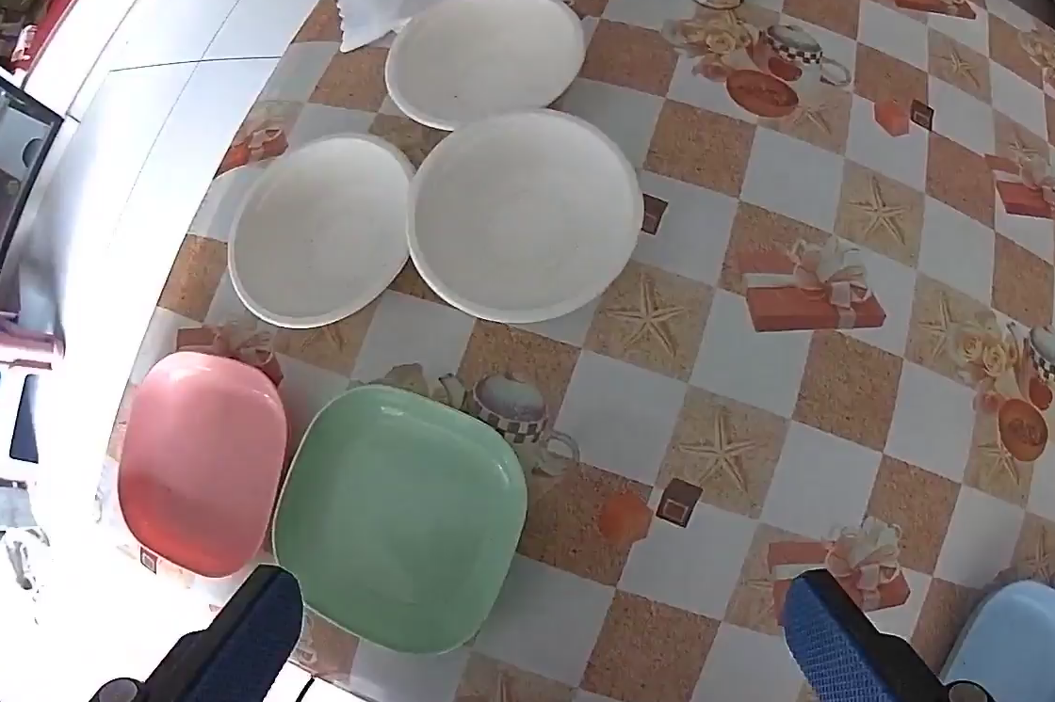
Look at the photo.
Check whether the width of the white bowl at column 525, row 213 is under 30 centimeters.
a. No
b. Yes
b.

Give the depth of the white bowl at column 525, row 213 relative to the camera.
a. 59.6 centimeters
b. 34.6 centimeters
b.

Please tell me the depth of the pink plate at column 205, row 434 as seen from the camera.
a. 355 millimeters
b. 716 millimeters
a.

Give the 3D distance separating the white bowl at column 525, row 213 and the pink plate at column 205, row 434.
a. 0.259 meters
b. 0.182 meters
a.

